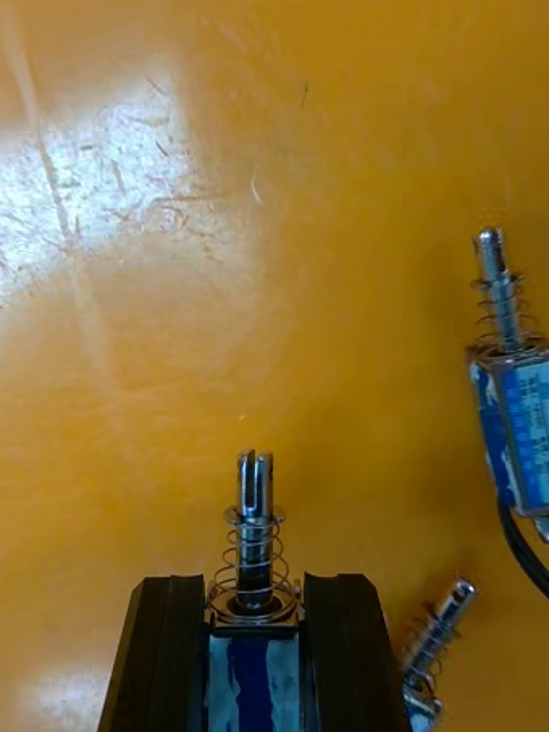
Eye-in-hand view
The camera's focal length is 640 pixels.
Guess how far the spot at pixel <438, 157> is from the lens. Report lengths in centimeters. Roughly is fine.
12 cm
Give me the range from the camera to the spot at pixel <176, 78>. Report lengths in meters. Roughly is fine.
0.12 m
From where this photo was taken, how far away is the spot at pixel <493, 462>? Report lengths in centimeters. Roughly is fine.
12 cm
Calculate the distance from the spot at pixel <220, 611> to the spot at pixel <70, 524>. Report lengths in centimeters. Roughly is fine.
5 cm
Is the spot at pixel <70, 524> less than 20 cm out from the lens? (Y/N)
Y
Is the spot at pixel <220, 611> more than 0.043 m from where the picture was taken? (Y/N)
Y
